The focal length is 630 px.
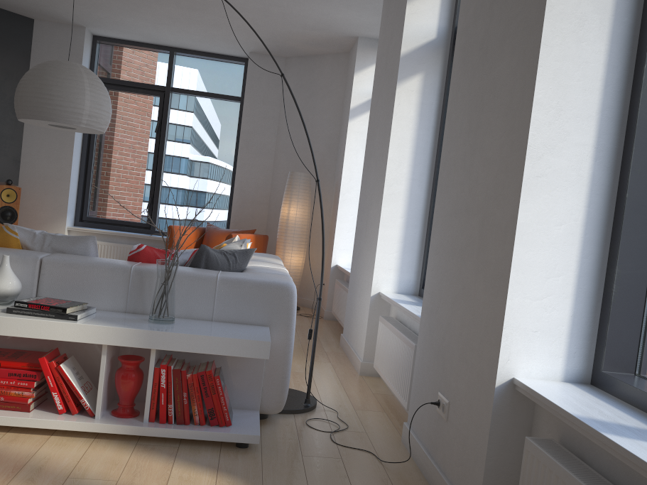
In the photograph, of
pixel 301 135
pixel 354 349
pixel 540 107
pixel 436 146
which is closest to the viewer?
pixel 540 107

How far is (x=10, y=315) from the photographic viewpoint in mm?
2662

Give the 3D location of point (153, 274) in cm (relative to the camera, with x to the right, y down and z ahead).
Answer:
(-82, 16, 306)

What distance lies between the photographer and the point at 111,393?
293 cm

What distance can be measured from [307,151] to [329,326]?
91.4 inches

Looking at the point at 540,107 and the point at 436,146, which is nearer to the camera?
the point at 540,107

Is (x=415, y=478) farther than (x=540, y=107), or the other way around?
(x=415, y=478)

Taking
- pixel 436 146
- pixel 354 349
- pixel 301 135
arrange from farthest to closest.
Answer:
pixel 301 135 > pixel 354 349 > pixel 436 146

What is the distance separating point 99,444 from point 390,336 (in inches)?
71.8

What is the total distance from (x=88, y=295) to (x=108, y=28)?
5503 mm

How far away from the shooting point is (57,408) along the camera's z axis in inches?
108

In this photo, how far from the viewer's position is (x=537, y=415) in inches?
83.3

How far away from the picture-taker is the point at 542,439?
6.37 ft

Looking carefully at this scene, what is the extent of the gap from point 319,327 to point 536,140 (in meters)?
4.34

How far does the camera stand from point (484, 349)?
89.0 inches

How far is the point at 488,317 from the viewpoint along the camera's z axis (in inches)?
88.6

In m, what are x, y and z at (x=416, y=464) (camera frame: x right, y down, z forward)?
(0.42, 1.01, 2.85)

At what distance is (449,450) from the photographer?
249 centimetres

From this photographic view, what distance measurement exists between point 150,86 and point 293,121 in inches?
76.6

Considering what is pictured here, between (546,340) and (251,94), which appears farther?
(251,94)

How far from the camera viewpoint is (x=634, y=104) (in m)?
2.10

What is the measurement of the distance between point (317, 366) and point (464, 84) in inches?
95.4

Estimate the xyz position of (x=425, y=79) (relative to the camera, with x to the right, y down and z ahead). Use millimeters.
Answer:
(710, -1128, 4375)
